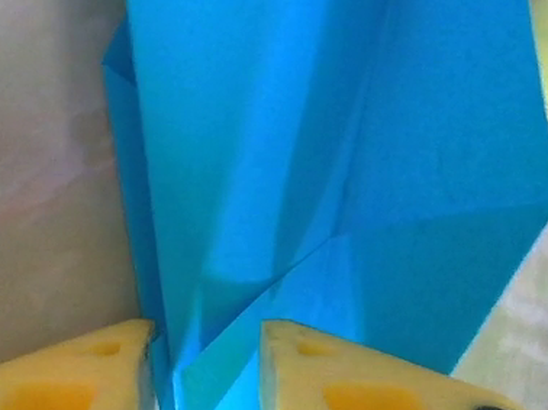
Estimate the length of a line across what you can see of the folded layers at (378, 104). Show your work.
Real size ≈ 6.8 cm
Opposite edges: (116, 142), (539, 82)
Apparent size = √((539 - 116)² + (142 - 82)²) = 427 px
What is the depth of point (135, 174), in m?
0.09
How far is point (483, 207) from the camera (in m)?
0.09
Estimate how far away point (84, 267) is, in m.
0.09
